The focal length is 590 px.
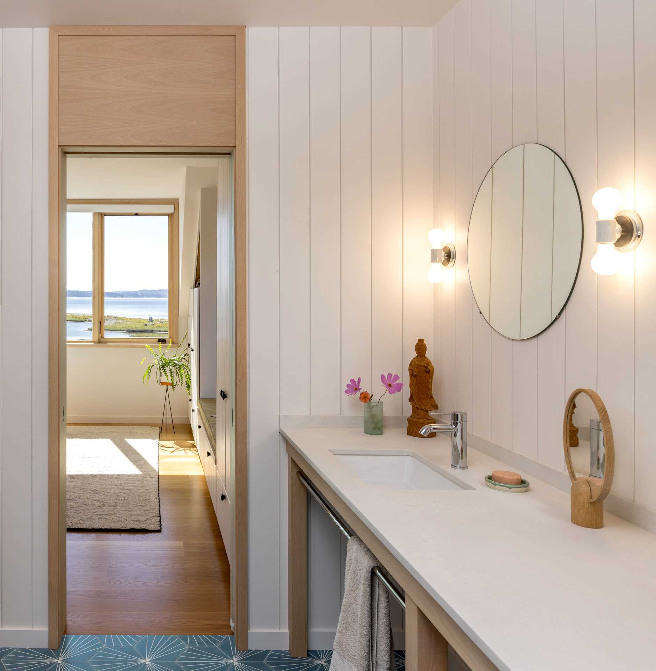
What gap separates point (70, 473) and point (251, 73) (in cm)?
364

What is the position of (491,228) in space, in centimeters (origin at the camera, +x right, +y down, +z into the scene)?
(53, -35, 191)

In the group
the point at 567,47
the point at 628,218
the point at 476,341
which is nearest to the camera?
the point at 628,218

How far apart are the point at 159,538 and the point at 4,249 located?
192 centimetres

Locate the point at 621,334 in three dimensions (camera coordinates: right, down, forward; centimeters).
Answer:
(65, 0, 132)

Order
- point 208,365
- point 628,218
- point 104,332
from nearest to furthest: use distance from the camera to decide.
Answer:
point 628,218 < point 208,365 < point 104,332

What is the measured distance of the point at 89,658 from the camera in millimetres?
2232

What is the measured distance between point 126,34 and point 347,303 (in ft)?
4.47

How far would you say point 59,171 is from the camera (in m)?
2.34

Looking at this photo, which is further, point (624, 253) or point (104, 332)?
point (104, 332)

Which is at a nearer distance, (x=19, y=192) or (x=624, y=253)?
(x=624, y=253)

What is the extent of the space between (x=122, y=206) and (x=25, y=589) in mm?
5248

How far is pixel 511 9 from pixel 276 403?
1.59 meters

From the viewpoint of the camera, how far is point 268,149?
237 centimetres

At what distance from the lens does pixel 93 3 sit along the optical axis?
84.9 inches

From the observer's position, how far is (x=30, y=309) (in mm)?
2342

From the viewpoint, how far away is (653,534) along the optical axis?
47.6 inches

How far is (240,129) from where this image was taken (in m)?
2.35

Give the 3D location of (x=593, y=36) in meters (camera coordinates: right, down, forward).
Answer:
(0.63, -0.71, 1.40)

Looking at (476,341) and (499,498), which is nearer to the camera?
(499,498)

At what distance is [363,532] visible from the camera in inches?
53.3

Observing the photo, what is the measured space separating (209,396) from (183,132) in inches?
122

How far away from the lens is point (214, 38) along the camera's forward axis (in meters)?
2.35
